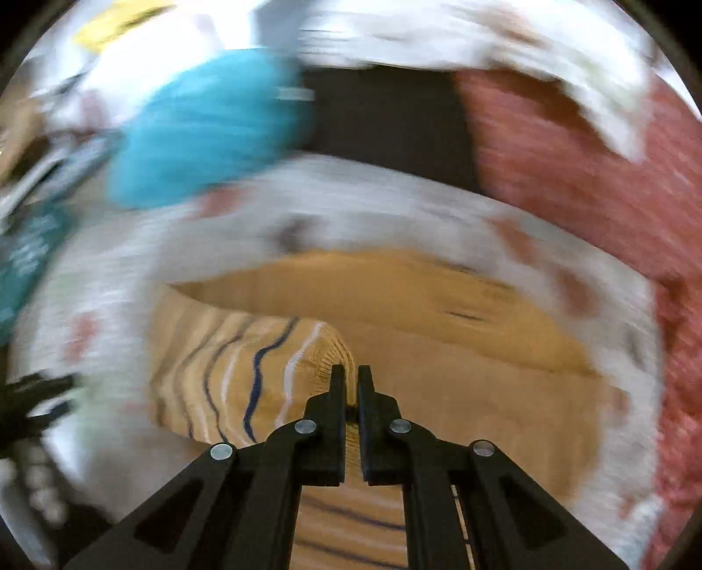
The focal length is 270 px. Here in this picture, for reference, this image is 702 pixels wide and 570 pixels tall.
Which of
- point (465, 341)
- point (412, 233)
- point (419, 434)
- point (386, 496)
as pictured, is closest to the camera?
point (419, 434)

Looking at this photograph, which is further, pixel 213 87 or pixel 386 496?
pixel 213 87

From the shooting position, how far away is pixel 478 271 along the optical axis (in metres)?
0.30

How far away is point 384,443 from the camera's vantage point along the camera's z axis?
78 mm

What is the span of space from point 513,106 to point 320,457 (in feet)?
1.47

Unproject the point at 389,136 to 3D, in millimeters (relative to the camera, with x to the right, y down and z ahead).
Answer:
(73, -278, 390)

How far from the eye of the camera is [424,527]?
0.04 meters

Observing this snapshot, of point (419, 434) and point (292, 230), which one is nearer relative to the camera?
point (419, 434)

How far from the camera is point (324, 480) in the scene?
0.220 ft

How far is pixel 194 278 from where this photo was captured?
31.2cm

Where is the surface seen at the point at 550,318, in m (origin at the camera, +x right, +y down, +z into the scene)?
(0.238, 0.020, 0.249)

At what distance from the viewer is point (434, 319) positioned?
25.9 cm

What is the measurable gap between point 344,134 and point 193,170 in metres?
0.27

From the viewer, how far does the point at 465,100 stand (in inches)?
11.31

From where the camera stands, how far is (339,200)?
370mm

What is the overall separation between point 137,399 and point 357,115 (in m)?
0.53

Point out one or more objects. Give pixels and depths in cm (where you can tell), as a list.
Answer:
- yellow striped garment (395, 307): 26.7 cm
- red cloth (583, 175)

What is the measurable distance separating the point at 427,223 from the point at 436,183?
112 millimetres
